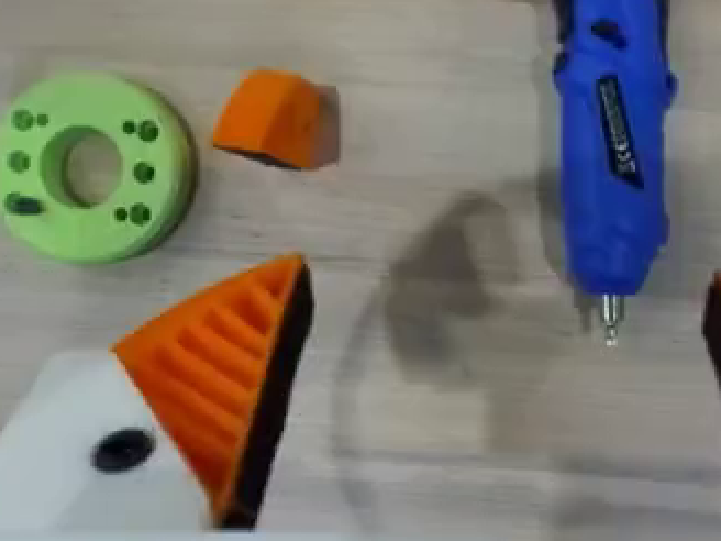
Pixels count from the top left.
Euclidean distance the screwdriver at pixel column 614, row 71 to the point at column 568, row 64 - 0.02 m.
